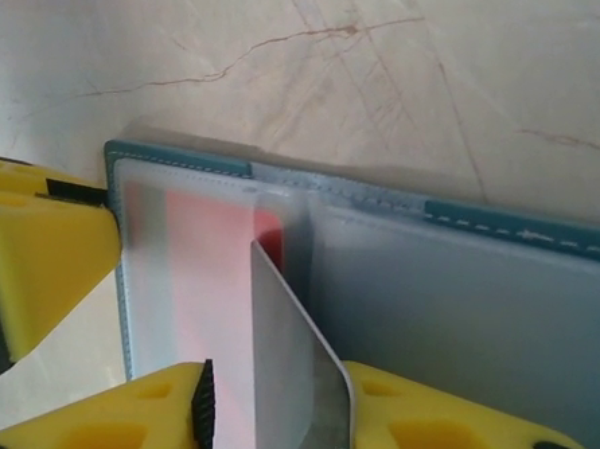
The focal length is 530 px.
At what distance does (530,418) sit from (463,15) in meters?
0.066

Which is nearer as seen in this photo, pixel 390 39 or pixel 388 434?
pixel 388 434

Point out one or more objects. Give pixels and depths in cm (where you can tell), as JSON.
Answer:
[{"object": "dark glossy card", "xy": [297, 382]}, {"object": "red card", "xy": [198, 256], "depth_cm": 13.8}]

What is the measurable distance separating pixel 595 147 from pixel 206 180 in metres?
0.083

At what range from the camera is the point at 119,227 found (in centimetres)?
16.0

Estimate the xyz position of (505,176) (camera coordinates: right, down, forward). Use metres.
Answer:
(0.032, -0.008, 0.085)

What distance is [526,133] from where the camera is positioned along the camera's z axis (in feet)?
0.267

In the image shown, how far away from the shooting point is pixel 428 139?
0.301 feet

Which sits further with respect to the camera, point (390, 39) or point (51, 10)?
point (51, 10)

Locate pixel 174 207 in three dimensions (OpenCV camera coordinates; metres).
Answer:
(-0.034, -0.005, 0.140)

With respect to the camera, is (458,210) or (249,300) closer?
(458,210)

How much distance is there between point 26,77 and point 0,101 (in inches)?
1.28

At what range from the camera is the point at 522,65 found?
7.9 cm

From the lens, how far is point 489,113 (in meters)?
0.084

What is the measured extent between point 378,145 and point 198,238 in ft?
0.192

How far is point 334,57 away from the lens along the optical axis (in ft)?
0.328

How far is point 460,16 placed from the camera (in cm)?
8.3

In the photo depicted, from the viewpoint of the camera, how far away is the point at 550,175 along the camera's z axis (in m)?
0.081
